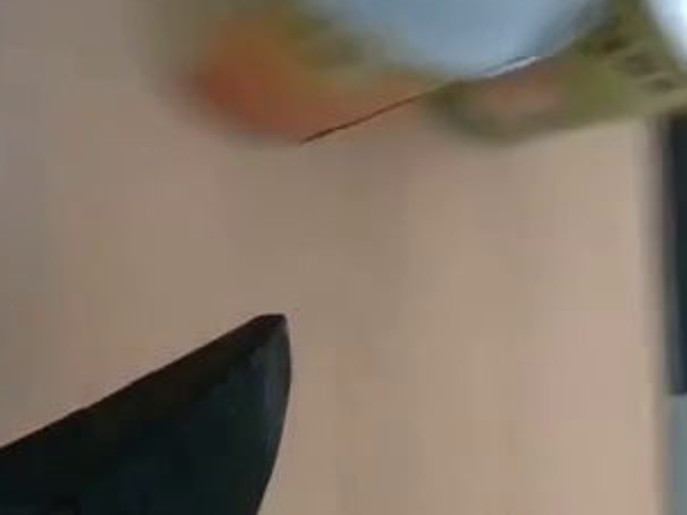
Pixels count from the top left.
sensor-to-spot at pixel (132, 411) distance:
7.9cm.
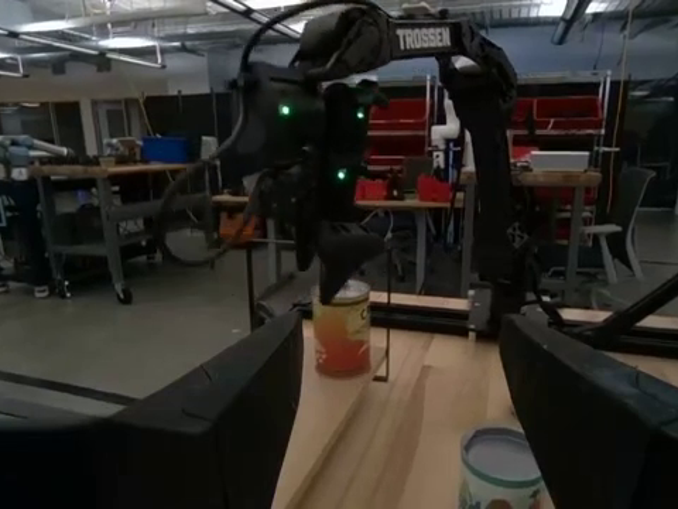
sensor-to-spot at pixel (641, 37) distance:
437.3cm.
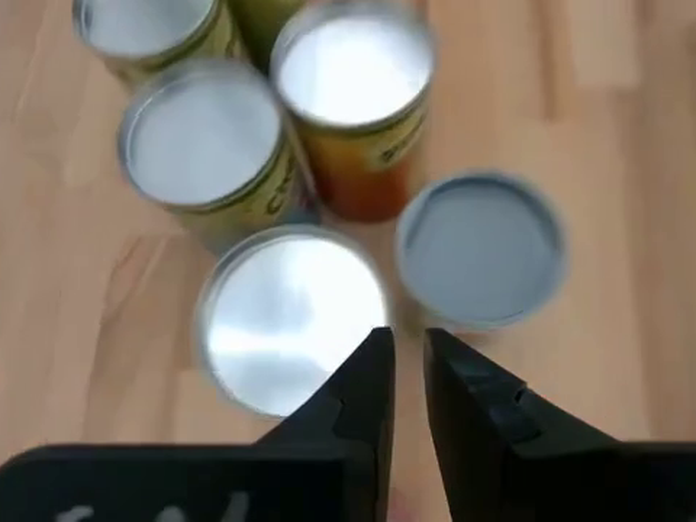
sensor-to-spot at pixel (71, 355) distance:
26.7cm.
